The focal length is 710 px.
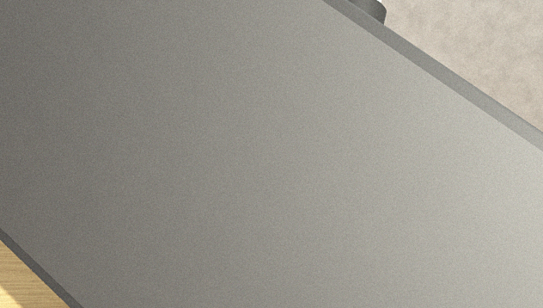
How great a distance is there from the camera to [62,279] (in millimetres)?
639

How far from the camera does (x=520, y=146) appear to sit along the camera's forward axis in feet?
1.482

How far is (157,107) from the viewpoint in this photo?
573 millimetres

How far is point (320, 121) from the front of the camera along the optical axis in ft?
1.676

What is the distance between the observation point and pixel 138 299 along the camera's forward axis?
603 mm

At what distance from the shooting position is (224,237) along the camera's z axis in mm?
558

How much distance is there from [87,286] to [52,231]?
5.9 centimetres

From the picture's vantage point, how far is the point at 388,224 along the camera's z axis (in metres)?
0.496

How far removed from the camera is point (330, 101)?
0.506 meters

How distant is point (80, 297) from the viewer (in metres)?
0.632

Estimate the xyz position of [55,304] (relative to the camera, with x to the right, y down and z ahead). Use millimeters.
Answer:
(-248, 172, 813)

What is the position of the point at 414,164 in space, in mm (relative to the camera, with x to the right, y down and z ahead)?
(98, 7, 484)

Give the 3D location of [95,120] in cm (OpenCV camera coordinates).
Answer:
(-14.8, -2.9, 60.2)
